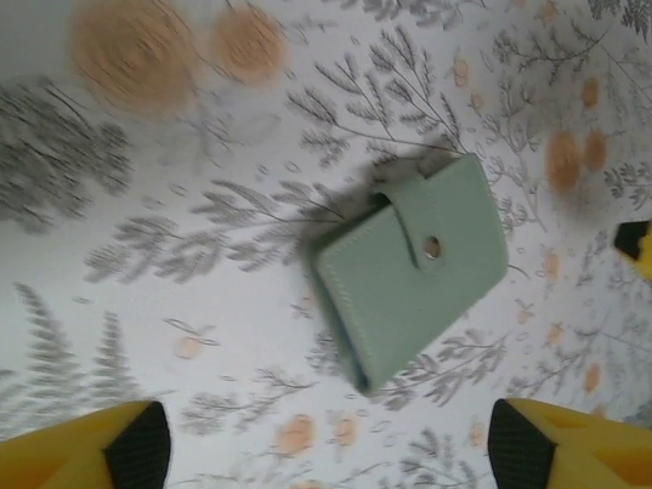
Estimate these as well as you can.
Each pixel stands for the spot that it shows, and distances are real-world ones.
Between the point at (621, 436) and the point at (533, 259), how far is it?
Approx. 23.8 centimeters

What's the range from the camera to the point at (533, 259)?
Approx. 29.3 centimeters

Camera-to-point at (17, 113) range?
Approx. 14.0 centimeters

